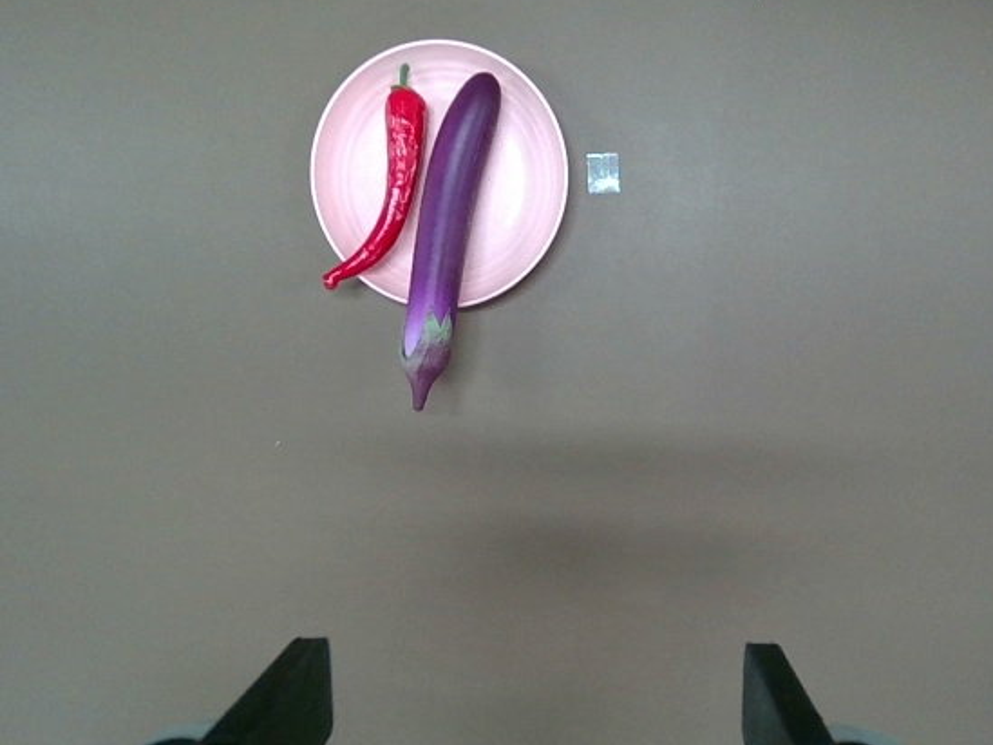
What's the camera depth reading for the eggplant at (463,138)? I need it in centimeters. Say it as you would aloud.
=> Fifty-one centimetres.
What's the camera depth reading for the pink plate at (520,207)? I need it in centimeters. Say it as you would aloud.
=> Fifty-four centimetres.
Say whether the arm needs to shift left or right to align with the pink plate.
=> Left.
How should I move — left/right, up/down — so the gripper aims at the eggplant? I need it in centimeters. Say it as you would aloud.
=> Left: eight centimetres, up: twenty-one centimetres.
